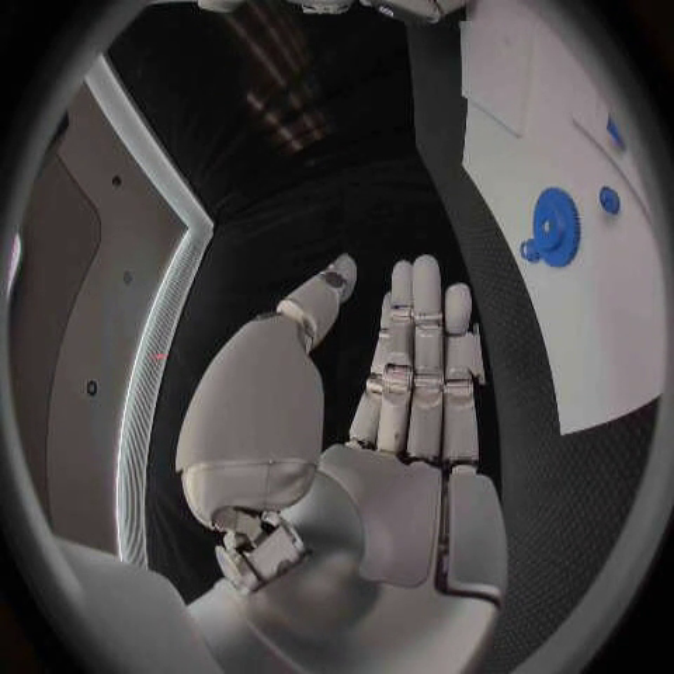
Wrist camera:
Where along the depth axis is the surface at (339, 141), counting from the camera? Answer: 978 millimetres
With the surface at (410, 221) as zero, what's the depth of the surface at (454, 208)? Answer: -502 millimetres
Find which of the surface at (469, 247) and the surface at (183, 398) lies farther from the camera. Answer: the surface at (183, 398)
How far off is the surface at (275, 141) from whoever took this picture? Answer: 967 millimetres
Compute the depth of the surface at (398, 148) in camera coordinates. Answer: 967 millimetres
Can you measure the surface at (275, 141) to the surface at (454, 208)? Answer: 1229 millimetres
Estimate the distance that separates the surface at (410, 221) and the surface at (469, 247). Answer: 636 millimetres
